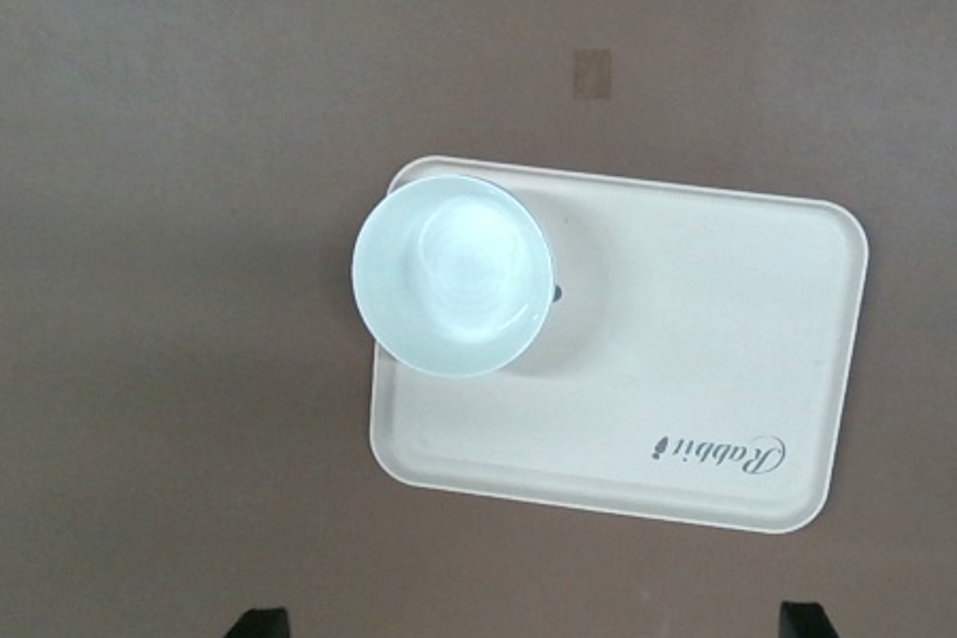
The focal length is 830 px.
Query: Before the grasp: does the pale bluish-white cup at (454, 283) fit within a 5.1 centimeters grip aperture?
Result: no
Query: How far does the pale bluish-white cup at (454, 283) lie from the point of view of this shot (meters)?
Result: 0.526 meters
